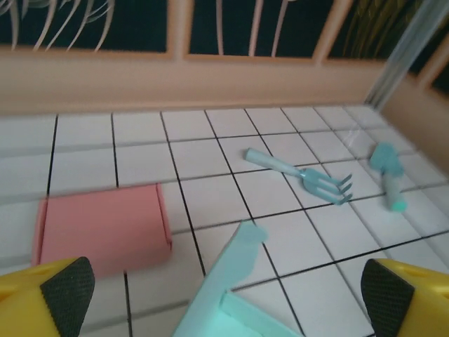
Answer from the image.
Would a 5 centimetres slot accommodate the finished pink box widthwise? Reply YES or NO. NO.
